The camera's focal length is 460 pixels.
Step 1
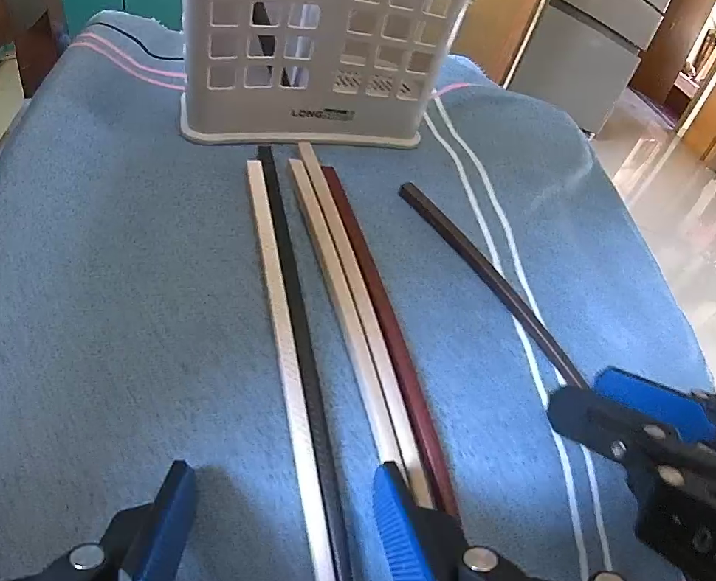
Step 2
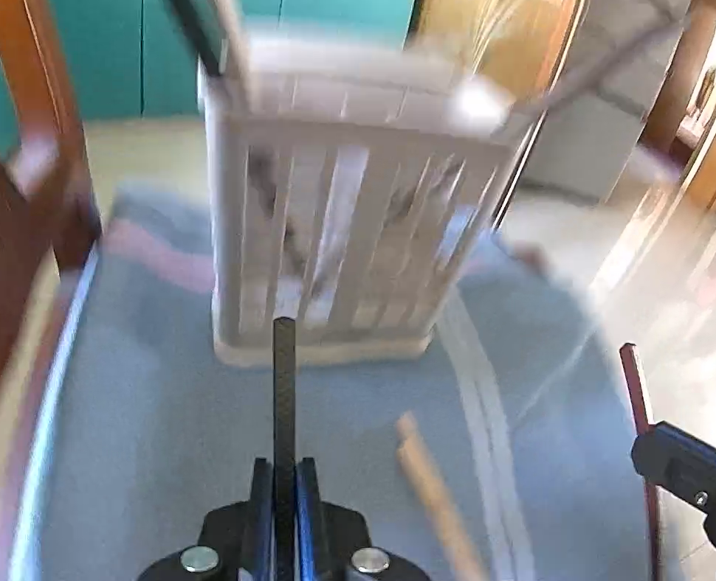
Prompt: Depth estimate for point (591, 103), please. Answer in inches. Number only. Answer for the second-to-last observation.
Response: 64.4

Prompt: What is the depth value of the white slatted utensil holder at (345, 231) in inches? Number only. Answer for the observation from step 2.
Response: 8.1

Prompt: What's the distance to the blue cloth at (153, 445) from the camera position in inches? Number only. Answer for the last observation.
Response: 7.8

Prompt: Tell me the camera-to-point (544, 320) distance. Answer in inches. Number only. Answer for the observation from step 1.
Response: 7.5

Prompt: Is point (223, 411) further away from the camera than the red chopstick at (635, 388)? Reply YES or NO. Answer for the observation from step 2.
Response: YES

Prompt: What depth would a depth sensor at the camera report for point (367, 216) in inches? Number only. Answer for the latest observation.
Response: 7.9

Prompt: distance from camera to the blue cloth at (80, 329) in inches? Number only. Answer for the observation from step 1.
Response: 5.0

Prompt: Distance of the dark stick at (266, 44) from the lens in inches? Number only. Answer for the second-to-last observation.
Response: 7.4

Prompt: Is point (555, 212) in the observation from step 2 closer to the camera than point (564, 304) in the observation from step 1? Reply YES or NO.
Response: NO

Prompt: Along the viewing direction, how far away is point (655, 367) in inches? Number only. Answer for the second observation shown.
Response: 47.7

